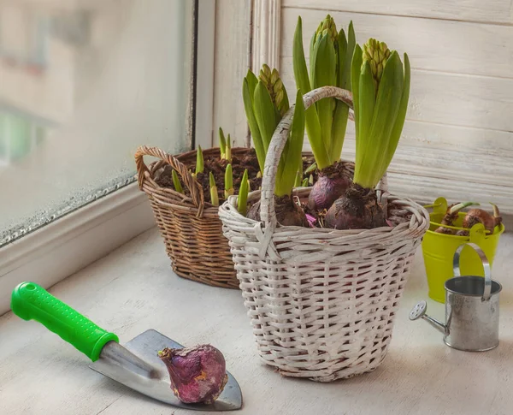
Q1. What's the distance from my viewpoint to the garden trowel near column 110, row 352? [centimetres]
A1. 128 cm.

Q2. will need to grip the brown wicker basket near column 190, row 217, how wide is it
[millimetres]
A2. 252 mm.

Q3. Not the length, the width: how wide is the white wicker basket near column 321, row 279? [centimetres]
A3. 18 cm.

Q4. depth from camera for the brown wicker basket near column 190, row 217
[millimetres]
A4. 1455 mm.

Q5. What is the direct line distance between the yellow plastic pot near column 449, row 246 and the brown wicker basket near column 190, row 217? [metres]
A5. 0.32 m.

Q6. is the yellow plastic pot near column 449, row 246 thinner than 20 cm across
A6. Yep.

